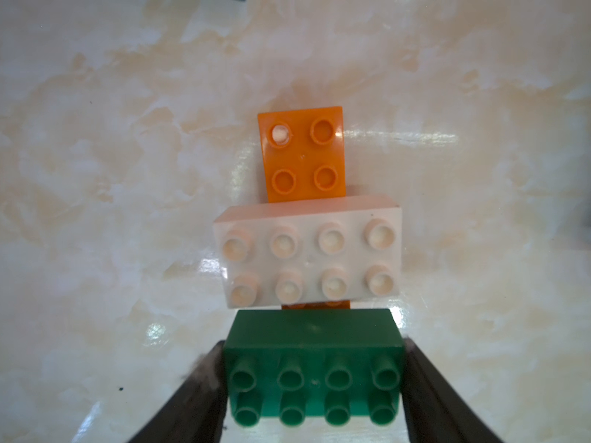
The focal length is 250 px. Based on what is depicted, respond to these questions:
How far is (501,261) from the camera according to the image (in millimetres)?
125

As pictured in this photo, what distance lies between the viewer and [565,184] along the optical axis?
0.371 feet

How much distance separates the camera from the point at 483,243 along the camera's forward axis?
0.123 meters

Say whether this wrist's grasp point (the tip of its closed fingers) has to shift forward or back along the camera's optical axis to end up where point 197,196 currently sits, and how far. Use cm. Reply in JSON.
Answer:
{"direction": "forward", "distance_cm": 2.7}

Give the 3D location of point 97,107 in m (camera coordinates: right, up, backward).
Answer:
(-0.087, 0.047, -0.114)

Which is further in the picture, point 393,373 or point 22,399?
point 22,399

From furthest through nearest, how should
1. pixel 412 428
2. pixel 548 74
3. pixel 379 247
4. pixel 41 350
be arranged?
1. pixel 41 350
2. pixel 548 74
3. pixel 379 247
4. pixel 412 428

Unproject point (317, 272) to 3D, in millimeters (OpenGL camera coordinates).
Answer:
(8, -17, -86)

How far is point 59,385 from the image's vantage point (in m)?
0.158

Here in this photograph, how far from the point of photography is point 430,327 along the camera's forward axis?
0.138 meters

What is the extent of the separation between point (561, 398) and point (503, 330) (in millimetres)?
67

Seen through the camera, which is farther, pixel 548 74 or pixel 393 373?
pixel 548 74

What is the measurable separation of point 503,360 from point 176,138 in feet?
0.696

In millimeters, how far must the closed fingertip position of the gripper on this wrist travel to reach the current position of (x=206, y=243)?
73

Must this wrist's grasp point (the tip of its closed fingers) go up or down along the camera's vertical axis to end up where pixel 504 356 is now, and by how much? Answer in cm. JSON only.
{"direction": "down", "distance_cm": 2.6}

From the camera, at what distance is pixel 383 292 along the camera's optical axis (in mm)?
85

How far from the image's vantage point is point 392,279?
0.083 meters

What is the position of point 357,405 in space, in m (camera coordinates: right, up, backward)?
(0.020, -0.055, -0.080)

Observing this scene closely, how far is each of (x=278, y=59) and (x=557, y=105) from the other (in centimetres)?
12.7

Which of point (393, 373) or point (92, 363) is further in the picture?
point (92, 363)

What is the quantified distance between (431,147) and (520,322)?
0.110 metres

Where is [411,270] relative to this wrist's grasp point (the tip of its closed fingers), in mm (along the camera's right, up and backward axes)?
(55, 24, -33)

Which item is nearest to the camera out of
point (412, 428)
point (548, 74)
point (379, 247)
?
point (412, 428)

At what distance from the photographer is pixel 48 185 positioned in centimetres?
12.5

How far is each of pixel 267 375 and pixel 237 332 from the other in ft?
0.052

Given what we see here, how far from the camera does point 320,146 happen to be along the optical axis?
0.094 meters

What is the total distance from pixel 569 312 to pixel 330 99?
0.565 feet
